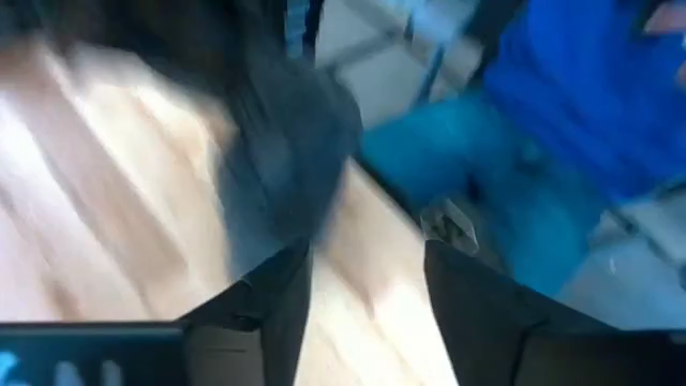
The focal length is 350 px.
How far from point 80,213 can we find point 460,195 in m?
0.633

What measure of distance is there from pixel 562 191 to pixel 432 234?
0.467 m

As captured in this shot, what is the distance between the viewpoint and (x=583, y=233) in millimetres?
642

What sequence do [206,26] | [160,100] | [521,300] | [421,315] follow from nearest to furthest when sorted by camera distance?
[521,300]
[206,26]
[421,315]
[160,100]

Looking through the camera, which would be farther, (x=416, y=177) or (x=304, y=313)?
(x=416, y=177)

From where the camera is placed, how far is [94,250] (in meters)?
0.265

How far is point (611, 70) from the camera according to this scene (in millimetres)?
578

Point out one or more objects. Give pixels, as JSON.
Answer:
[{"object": "black hat", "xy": [281, 161]}]

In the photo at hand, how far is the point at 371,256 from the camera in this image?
0.318m

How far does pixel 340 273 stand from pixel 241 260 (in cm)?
8.4

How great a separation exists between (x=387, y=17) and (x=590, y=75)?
5.620ft

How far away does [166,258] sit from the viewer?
0.901 feet

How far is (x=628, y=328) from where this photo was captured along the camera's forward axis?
1261 mm

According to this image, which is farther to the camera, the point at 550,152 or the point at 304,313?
the point at 550,152

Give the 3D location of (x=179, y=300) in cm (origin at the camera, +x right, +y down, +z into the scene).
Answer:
(-12.6, 7.9, 26.1)

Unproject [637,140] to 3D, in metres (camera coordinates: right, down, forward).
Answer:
(0.504, -0.095, 0.593)

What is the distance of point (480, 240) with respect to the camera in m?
0.299

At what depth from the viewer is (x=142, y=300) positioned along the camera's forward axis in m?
0.255
